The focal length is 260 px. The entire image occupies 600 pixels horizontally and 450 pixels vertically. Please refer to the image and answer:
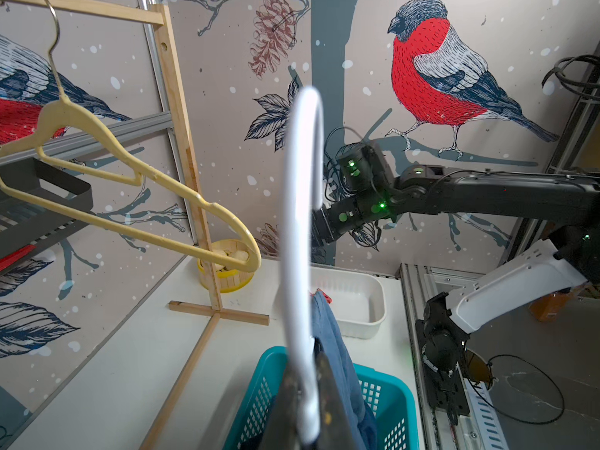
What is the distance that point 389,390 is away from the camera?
1.448 feet

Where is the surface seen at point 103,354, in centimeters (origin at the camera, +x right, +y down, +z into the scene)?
(-44.7, 27.5, 59.7)

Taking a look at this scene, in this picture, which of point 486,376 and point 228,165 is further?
point 228,165

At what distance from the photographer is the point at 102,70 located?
58.4cm

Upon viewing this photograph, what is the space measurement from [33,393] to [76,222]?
376 millimetres

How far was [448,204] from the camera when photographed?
15.34 inches

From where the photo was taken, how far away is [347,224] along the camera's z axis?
0.47 m

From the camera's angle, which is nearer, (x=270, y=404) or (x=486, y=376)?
(x=270, y=404)

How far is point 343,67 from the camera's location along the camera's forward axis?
629 mm

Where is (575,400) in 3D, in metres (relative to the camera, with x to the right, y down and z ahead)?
(0.541, 0.323, 0.511)

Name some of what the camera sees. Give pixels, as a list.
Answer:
- white hanger (294, 256)

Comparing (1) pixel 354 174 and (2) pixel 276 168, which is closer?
(1) pixel 354 174

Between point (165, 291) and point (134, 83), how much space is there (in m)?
0.53

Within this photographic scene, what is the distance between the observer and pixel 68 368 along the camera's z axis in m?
0.58

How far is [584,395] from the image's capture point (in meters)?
0.52

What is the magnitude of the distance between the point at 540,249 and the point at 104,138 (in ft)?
1.93

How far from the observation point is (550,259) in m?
0.38

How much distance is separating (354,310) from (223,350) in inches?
13.42
